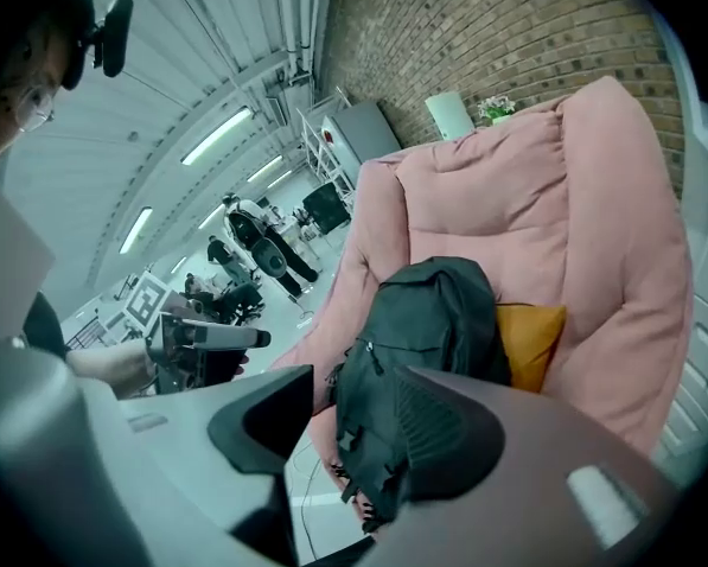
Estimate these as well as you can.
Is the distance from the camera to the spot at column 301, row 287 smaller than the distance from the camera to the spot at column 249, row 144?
yes
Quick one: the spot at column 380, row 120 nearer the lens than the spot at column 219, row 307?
yes
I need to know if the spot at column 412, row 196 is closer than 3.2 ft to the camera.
yes
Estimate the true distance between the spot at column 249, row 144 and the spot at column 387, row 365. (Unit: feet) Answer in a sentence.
As the crow flies, the spot at column 249, row 144 to the spot at column 387, row 365 is 15.1 ft.
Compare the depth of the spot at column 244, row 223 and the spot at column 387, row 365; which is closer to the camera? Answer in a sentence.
In the depth comparison of the spot at column 244, row 223 and the spot at column 387, row 365, the closer one is the spot at column 387, row 365.
